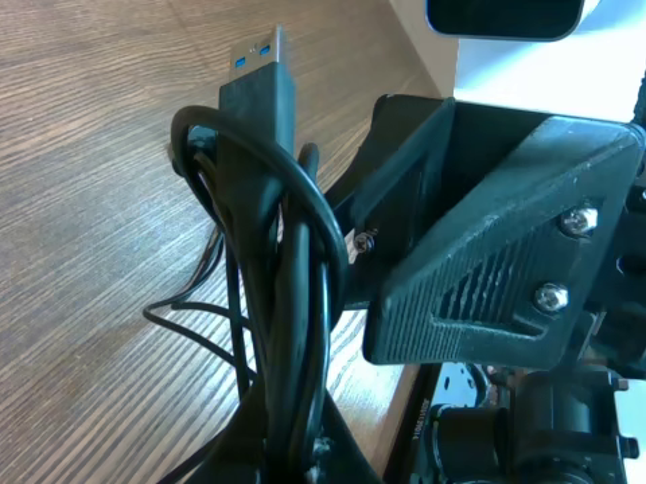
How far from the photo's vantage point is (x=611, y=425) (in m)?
0.297

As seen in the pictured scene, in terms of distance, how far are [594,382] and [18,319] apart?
367mm

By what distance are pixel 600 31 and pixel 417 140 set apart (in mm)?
50

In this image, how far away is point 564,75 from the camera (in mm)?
116

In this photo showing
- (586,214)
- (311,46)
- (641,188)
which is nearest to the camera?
(586,214)

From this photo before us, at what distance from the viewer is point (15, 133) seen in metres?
0.225

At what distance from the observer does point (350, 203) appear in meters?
0.100

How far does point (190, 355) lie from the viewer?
0.266m

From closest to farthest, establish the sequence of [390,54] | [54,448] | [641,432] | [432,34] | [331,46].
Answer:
[54,448]
[641,432]
[331,46]
[390,54]
[432,34]

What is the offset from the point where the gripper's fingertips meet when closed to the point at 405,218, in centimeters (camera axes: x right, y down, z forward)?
(3.2, -4.1, 3.7)

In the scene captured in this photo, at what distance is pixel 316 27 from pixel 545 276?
483mm

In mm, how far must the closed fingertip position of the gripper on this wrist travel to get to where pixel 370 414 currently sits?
309

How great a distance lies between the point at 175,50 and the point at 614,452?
0.413 m

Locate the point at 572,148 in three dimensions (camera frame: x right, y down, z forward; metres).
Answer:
(0.053, -0.020, 0.097)

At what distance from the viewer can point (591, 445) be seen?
294 millimetres

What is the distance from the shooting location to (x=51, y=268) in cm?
22.0

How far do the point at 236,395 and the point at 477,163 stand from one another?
0.221 meters

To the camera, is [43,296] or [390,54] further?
[390,54]

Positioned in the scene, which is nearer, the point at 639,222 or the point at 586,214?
the point at 586,214

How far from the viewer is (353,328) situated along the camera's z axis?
394 mm

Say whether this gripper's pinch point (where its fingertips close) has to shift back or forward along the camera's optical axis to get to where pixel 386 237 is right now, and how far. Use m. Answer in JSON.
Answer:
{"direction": "forward", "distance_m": 0.042}

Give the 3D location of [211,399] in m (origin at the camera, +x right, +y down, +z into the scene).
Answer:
(-0.070, 0.099, 0.269)

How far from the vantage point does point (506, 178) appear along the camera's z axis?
0.092 meters

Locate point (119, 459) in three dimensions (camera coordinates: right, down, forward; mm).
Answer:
(-106, 113, 219)

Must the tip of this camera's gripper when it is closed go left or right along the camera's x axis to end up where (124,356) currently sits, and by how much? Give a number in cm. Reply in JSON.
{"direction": "left", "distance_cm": 10.3}

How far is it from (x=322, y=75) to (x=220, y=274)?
0.923ft
